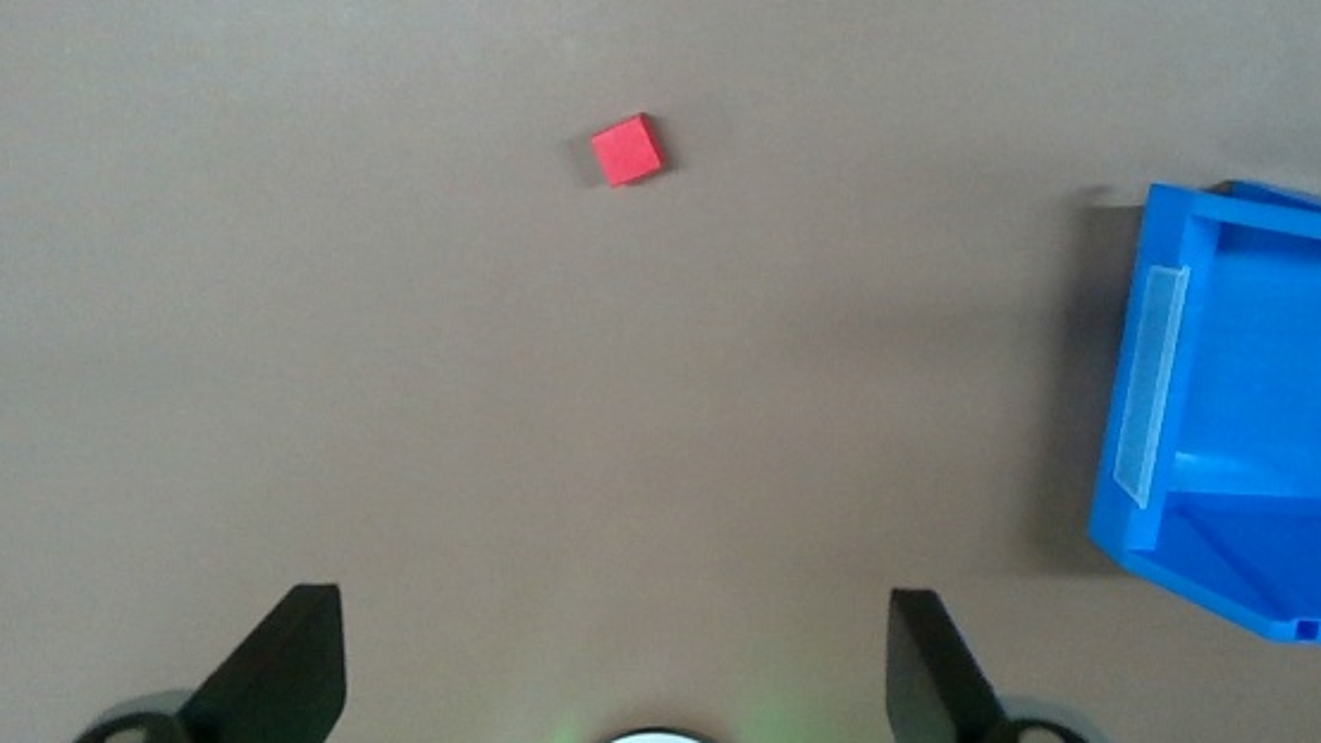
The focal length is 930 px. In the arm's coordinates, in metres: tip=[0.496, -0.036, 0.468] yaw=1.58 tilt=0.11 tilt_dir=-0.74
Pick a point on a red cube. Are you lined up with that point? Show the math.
Red cube: pixel (629, 151)
Where the gripper would land: (714, 271)
Offset right in the image ~ -0.050 m
Offset up in the image ~ 0.081 m
Image right, in the arm's axes = (cos(yaw), sin(yaw)) = (cos(1.58), sin(1.58)) = (-0.009, 1.000)
Image up, in the arm's axes = (-sin(yaw), cos(yaw)) = (-1.000, -0.009)
Move = offset right * image right + offset up * image up = -0.050 * (-0.009, 1.000) + 0.081 * (-1.000, -0.009) = (-0.081, -0.051) m
Target = tip + move = (0.496, -0.036) + (-0.081, -0.051) = (0.415, -0.087) m
Distance to move = sqrt((-0.081)**2 + (-0.051)**2) = 0.096 m
Lined up (within 0.02 m)? 0.096 >= 0.02, so no
